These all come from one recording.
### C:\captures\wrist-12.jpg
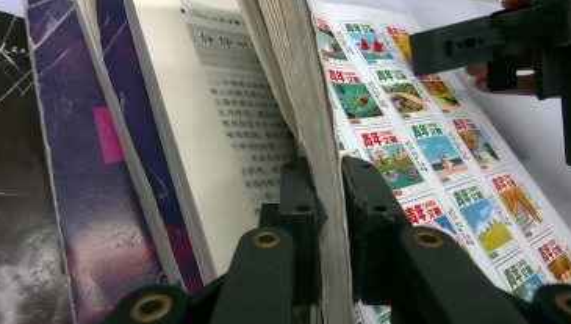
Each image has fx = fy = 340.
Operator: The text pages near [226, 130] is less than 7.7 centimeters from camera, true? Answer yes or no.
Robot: No
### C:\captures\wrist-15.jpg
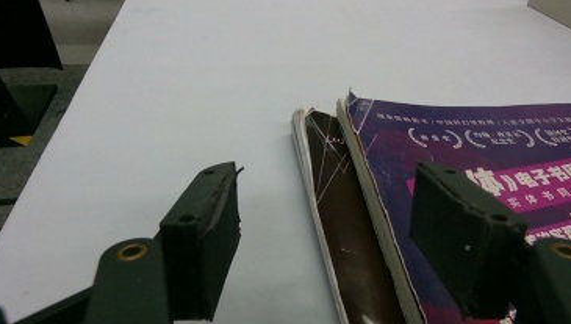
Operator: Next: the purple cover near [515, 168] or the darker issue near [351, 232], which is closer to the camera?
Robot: The darker issue
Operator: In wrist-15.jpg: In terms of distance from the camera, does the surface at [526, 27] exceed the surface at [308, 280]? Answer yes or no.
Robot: Yes
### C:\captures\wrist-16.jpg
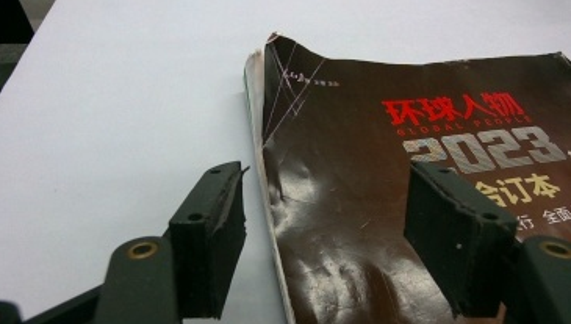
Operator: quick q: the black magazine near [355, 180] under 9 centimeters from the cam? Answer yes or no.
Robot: No
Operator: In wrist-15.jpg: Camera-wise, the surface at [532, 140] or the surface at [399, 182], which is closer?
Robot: The surface at [399, 182]
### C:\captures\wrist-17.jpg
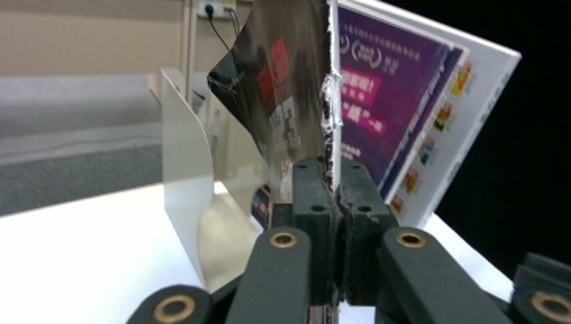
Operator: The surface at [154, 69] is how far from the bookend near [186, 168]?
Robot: 138.7 centimeters
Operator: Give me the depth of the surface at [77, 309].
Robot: 29.6 centimeters
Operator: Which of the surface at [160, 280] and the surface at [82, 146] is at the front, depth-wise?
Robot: The surface at [160, 280]
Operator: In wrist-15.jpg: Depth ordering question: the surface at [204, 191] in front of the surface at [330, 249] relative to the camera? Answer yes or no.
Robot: Yes
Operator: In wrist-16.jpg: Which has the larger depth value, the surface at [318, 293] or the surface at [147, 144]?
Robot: The surface at [147, 144]
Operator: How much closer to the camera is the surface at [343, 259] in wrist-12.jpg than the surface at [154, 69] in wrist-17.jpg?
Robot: 144.5 centimeters
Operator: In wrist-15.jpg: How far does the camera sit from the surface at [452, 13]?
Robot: 35.2 centimeters
